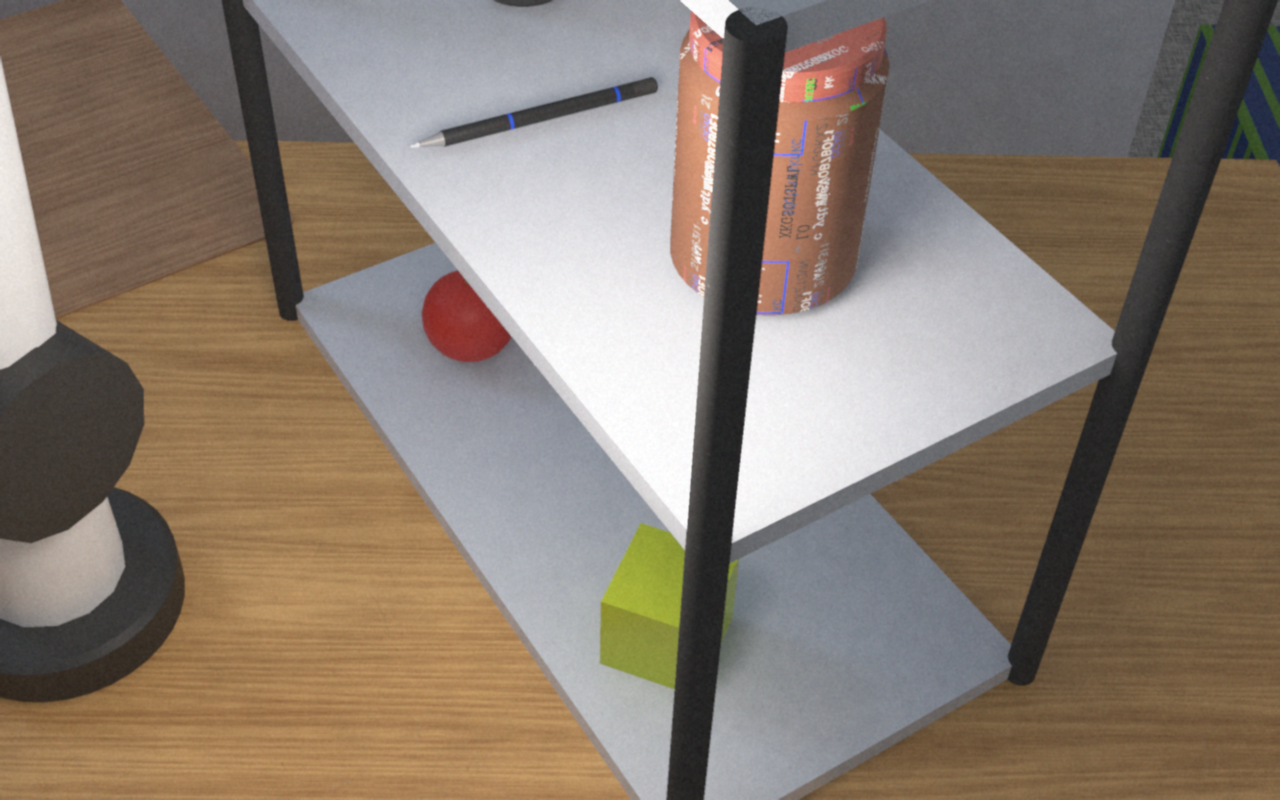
* **depth order the spot at pixel (606, 462) vs the pen at (540, 113) - farther:** The spot at pixel (606, 462)
* **depth at the spot at pixel (862, 616):** 0.95 m
* **the spot at pixel (650, 626) distance from viewpoint:** 0.88 m
* **the spot at pixel (478, 575) camera depth:** 0.97 m
* **the spot at pixel (706, 480) camera distance:** 0.61 m
* **distance between the pen at (540, 113) and the spot at pixel (862, 616):** 0.34 m
* **depth at the spot at pixel (780, 750):** 0.89 m
